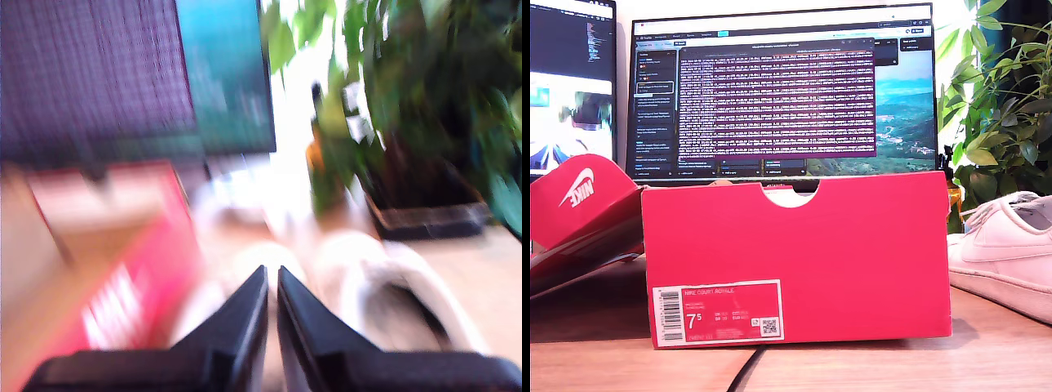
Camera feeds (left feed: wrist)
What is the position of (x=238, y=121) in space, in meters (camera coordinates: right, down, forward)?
(-0.034, -0.092, 0.458)

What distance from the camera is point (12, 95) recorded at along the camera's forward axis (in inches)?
20.88

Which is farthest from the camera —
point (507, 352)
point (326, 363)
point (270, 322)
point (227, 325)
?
point (270, 322)

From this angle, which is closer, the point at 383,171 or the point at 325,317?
the point at 325,317

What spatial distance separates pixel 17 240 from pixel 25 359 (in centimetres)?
16.2

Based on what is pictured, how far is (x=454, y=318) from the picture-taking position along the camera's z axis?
335 millimetres

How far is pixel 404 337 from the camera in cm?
32.8

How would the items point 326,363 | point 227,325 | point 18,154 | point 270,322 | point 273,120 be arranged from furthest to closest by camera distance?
point 18,154, point 273,120, point 270,322, point 227,325, point 326,363

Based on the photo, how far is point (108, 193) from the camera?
47.0cm

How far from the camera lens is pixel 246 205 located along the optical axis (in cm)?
55.6

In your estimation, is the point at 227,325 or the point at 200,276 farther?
the point at 200,276

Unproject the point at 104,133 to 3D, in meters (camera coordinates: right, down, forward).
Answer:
(-0.221, -0.085, 0.511)

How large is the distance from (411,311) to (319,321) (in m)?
0.304

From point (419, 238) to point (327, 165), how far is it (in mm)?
137

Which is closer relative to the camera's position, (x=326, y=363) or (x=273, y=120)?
(x=326, y=363)

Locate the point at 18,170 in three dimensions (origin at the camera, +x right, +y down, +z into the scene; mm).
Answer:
(-375, -39, 567)

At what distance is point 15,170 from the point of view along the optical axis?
0.569 meters

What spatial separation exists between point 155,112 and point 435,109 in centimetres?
34.5

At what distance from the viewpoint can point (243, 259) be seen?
0.482 meters

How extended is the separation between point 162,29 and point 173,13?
2.4 centimetres

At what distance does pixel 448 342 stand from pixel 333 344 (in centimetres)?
29.0

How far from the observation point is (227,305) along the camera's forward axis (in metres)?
0.098

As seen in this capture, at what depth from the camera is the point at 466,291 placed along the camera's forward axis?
37.1cm
